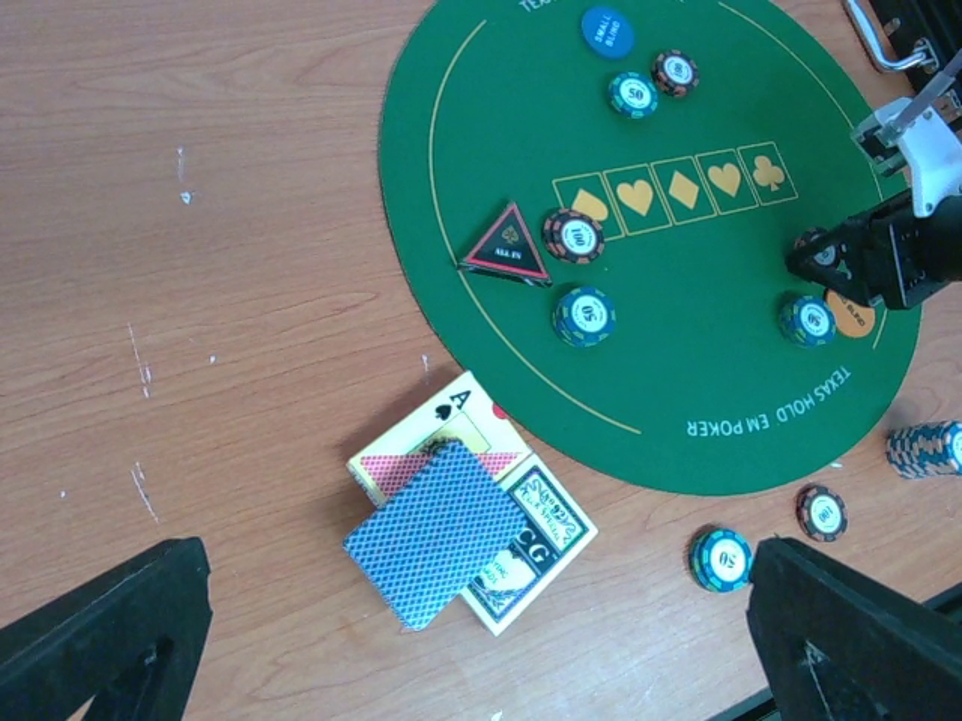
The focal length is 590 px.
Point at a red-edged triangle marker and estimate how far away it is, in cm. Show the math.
Location: (505, 254)
Edges: (485, 234), (546, 286)
Span in pixels = √((546 − 485)² + (286 − 234)²) = 80 px
Physical span ≈ 5.5 cm
Distance = focal length × physical span / span in pixels = 590 × 5.5 / 80 = 40.6 cm
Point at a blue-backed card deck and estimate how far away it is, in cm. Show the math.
Location: (448, 521)
Edges: (378, 589), (493, 479)
Span in pixels = √((493 − 378)² + (589 − 479)²) = 159 px
Physical span ≈ 8.6 cm
Distance = focal length × physical span / span in pixels = 590 × 8.6 / 159 = 31.9 cm
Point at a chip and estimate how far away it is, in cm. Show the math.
Location: (819, 506)
Edges: (822, 485), (822, 541)
Span in pixels = 541 − 485 = 56 px
Physical span ≈ 4.0 cm
Distance = focal length × physical span / span in pixels = 590 × 4.0 / 56 = 42.1 cm
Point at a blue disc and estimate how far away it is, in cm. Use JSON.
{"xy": [606, 29], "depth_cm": 48.7}
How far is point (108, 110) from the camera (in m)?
0.370
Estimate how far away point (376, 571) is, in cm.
31.3
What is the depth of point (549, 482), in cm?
36.6
